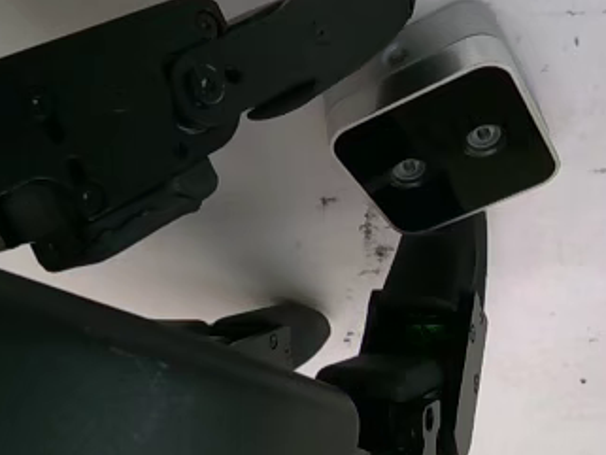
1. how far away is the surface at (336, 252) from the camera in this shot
21.5 centimeters
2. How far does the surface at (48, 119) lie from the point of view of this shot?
8.5 centimeters
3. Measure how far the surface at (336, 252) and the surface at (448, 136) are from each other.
7.1 centimeters
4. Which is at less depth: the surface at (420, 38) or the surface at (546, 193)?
the surface at (420, 38)
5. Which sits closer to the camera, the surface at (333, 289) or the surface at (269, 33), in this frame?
the surface at (269, 33)
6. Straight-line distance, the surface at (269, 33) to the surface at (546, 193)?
11.6 centimeters
